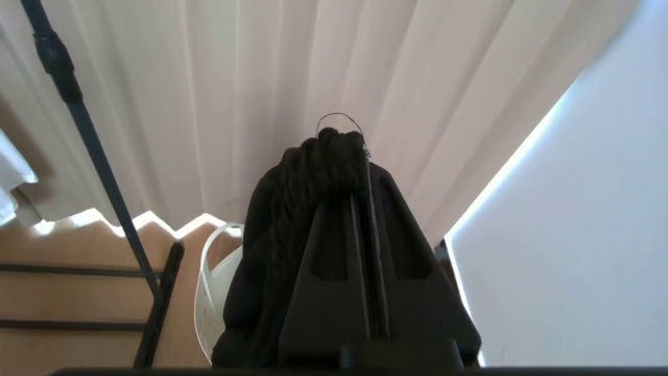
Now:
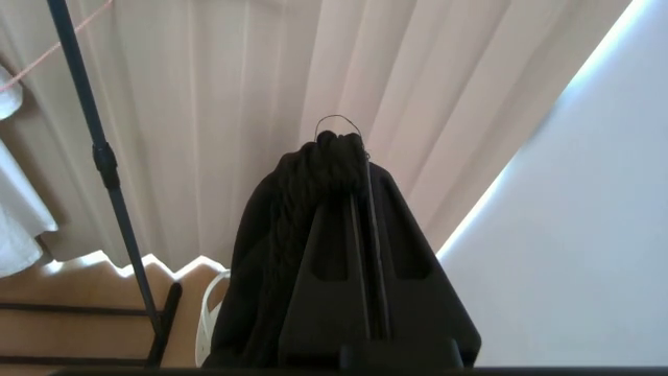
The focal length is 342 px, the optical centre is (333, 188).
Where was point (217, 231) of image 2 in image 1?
[220, 183]
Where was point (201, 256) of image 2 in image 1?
[205, 214]
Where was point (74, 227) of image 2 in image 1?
[61, 179]
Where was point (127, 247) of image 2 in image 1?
[105, 187]
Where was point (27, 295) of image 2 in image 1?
[14, 255]
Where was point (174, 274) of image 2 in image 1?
[176, 232]
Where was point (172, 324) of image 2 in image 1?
[174, 286]
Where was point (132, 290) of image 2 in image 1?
[128, 251]
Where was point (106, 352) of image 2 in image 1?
[102, 316]
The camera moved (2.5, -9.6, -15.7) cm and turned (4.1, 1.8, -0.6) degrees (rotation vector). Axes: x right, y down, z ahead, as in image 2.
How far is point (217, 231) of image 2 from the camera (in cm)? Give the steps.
In image 1: (220, 183)
Lens distortion: small
With the camera's turn undone = (220, 183) rotated by (-4.1, -1.8, 0.6) degrees = (208, 206)
Parallax in y = 206 − 231 = -25 px
Pixels from centre = 206 − 188 = 18 px
Depth = (focal length × move down − pixels from centre × move ahead) / parallax = (342 × (-9.6) − 18 × (-15.7)) / (-25) = (-3283.2 − (-282.6)) / (-25) = -3000.6 / (-25) = 120.0 cm
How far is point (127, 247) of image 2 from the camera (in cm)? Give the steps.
In image 1: (105, 187)
Lens distortion: small
With the camera's turn undone = (105, 187) rotated by (-4.1, -1.8, 0.6) degrees = (89, 209)
Parallax in x = 89 − 127 = -38 px
Pixels from centre = 89 − 333 = -244 px
Depth = (focal length × move right − pixels from centre × move ahead) / parallax = (342 × 2.5 − (-244) × (-15.7)) / (-38) = (855 − 3830.8) / (-38) = -2975.8 / (-38) = 78.3 cm
